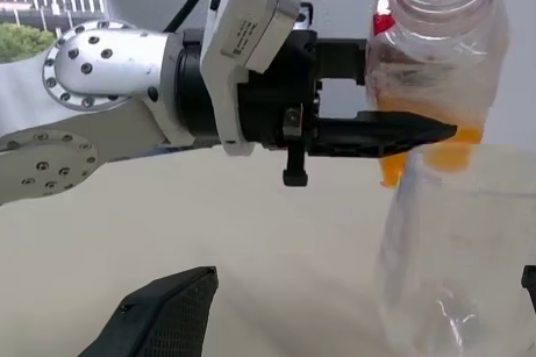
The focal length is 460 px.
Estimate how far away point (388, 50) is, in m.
0.201
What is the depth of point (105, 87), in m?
0.218
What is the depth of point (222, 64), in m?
0.183
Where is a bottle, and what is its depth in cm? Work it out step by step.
Position in the image: (437, 48)
Opposite edges: (368, 60), (500, 66)
Apparent size = √((500 − 368)² + (66 − 60)²) = 132 px
Actual size ≈ 6.0 cm
Depth = focal length × actual size / apparent size = 460 × 6.0 / 132 = 20.9 cm
